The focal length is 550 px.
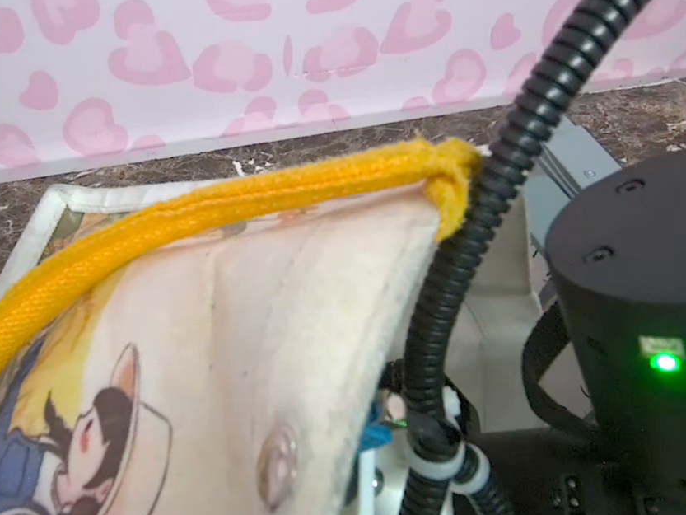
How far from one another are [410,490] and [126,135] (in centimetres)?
48.2

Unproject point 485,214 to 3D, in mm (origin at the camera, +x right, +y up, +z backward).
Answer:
(25, 7, -104)

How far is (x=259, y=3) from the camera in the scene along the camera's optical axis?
486 millimetres

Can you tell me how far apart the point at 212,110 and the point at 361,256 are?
18.83 inches

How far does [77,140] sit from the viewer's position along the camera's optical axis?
20.23 inches

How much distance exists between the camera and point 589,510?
158 mm

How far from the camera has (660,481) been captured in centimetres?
13.8

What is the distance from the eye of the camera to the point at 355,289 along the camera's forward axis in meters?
0.099

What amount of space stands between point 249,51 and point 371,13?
0.387 feet

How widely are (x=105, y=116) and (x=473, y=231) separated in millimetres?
489

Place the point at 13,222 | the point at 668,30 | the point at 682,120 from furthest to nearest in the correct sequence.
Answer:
1. the point at 668,30
2. the point at 682,120
3. the point at 13,222

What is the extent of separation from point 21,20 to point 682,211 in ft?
1.577

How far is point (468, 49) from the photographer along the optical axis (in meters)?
0.592

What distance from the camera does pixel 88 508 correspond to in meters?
0.131

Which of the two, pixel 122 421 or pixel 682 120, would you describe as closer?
pixel 122 421

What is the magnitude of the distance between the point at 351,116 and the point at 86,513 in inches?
20.23

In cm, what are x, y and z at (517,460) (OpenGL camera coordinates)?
(5.2, -5.8, -17.3)

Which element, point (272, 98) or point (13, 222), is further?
point (272, 98)

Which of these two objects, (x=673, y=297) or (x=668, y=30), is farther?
(x=668, y=30)

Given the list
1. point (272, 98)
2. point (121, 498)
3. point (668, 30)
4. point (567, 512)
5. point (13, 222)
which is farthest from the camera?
point (668, 30)

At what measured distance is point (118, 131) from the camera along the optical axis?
1.712 feet

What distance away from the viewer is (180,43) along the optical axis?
0.486 meters

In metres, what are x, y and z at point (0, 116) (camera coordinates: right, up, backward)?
(-0.311, 0.119, -0.474)
